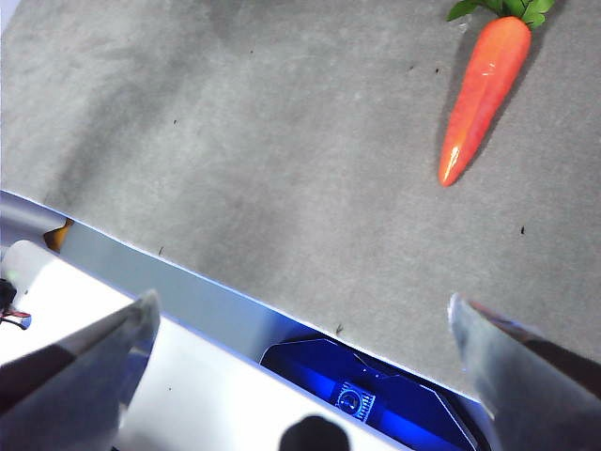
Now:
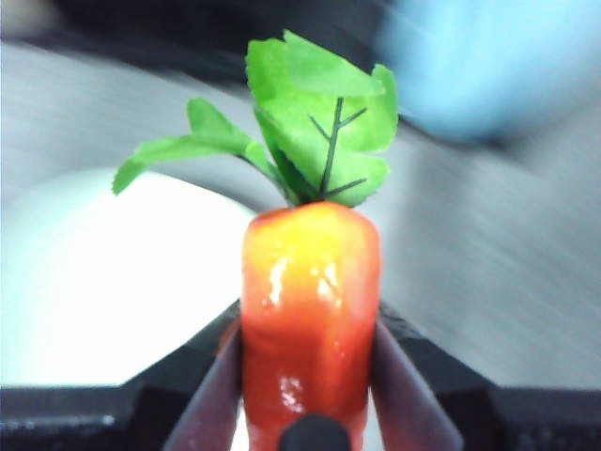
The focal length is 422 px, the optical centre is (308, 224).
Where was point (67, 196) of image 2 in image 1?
[214, 54]
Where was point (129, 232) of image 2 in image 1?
[249, 64]
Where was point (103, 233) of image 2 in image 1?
[236, 68]
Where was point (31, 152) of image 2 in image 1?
[192, 37]
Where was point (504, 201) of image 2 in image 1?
out of view
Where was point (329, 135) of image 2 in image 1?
out of view
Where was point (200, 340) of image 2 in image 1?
on the gripper
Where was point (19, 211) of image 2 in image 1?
[190, 68]
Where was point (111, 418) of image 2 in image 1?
on the gripper
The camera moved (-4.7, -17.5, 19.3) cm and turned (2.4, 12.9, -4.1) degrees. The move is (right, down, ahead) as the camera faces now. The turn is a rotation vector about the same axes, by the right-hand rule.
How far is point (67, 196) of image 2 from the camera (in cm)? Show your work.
In image 1: (214, 54)
Lens distortion: small
Without the rotation = (214, 54) rotated by (-2.4, -12.9, 4.1) degrees = (123, 52)
Disparity in y = 52 - 196 = -144 px
Pixels from centre = 52 - 224 = -172 px
Depth = (focal length * move down - pixels from centre * move ahead) / disparity = (422 * (-17.5) - (-172) * 19.3) / (-144) = (-7385 - (-3319.6)) / (-144) = -4065.4 / (-144) = 28.2 cm
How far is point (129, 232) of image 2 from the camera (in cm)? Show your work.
In image 1: (249, 64)
Lens distortion: small
Without the rotation = (249, 64) rotated by (-2.4, -12.9, 4.1) degrees = (161, 68)
Disparity in y = 68 - 232 = -164 px
Pixels from centre = 68 - 224 = -156 px
Depth = (focal length * move down - pixels from centre * move ahead) / disparity = (422 * (-17.5) - (-156) * 19.3) / (-164) = (-7385 - (-3010.8)) / (-164) = -4374.2 / (-164) = 26.7 cm
